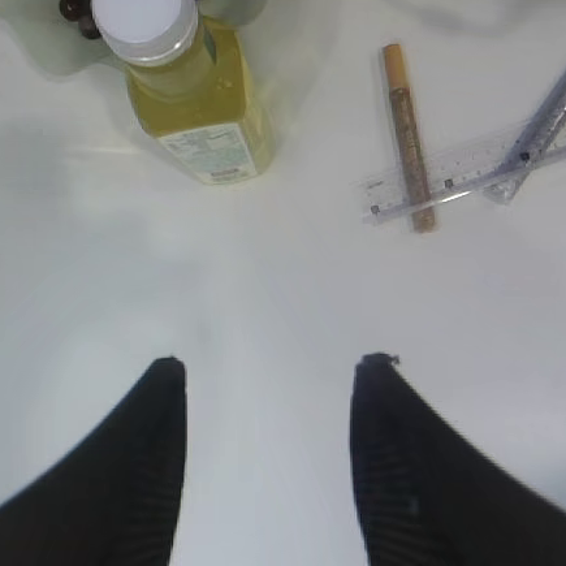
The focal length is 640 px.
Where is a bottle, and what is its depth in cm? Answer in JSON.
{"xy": [190, 83], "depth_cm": 29.2}
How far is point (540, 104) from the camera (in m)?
0.424
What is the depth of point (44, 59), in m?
0.422
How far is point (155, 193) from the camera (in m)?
0.452
